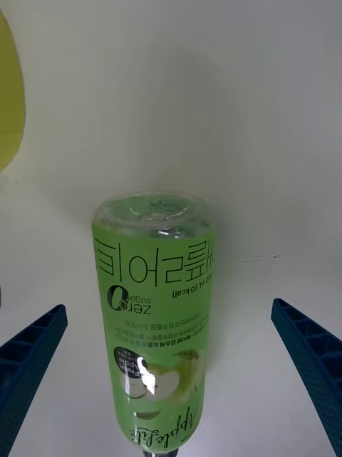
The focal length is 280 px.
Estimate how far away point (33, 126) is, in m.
0.19
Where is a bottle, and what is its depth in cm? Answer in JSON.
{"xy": [153, 321], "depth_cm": 13.4}
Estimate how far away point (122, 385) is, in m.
0.16
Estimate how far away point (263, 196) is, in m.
0.15
